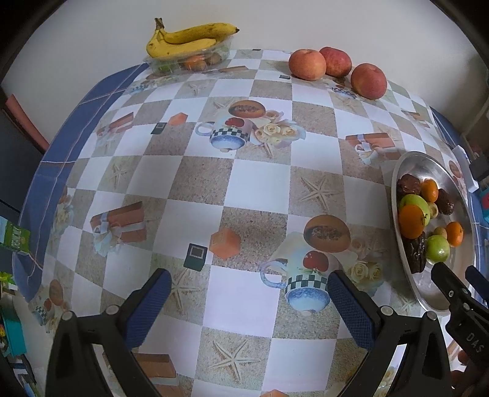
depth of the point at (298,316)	15.2 cm
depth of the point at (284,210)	18.9 cm
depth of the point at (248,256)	17.3 cm
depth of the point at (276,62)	30.8 cm
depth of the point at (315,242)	17.6 cm
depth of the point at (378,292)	15.3 cm
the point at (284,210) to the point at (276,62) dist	35.2 cm
